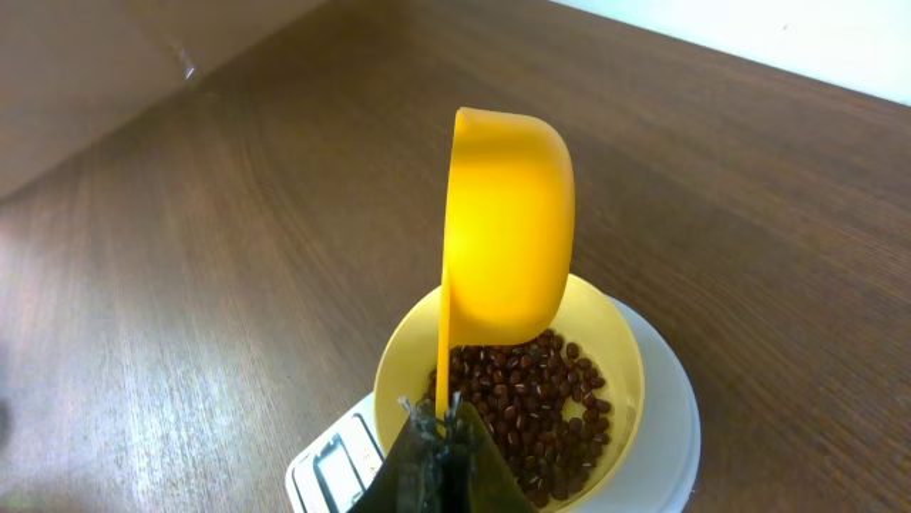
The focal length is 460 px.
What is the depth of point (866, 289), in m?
0.259
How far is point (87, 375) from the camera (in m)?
0.415
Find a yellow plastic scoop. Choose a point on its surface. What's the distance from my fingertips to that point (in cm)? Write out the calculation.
Where the fingertips would meet: pixel (450, 425), depth ≈ 9.5 cm
Yellow plastic scoop: pixel (510, 200), depth ≈ 10.5 cm
Forward = object depth − fingertip depth = 10.5 − 9.5 = 1.0 cm
Right of the fingertips ≈ 1.4 cm
Down from the fingertips ≈ -4.7 cm
Total distance = √(forward² + right² + down²) = √(1.0² + 1.4² + (-4.7)²) = 5.0 cm
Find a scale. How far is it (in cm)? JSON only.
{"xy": [330, 472], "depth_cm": 27.0}
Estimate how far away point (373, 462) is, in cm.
26.2
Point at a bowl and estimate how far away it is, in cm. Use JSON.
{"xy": [590, 322], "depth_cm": 22.7}
